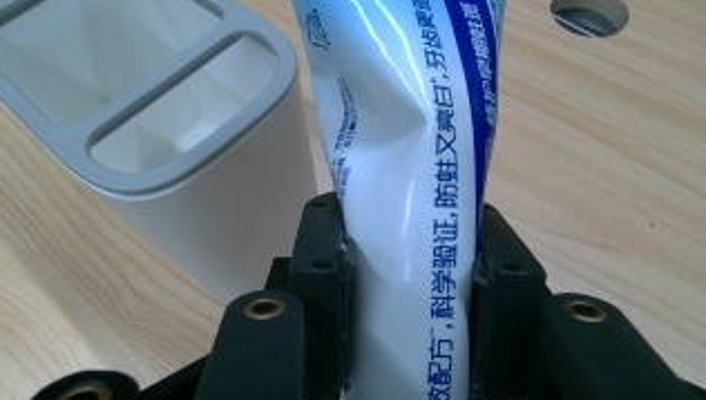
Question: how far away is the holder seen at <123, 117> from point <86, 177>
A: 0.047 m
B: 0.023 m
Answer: B

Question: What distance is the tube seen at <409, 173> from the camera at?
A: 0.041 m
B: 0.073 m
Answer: B

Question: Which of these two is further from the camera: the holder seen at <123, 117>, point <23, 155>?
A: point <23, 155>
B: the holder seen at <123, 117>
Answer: A

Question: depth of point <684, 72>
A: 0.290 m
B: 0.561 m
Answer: A

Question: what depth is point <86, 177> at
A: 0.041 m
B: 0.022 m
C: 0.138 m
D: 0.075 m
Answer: C

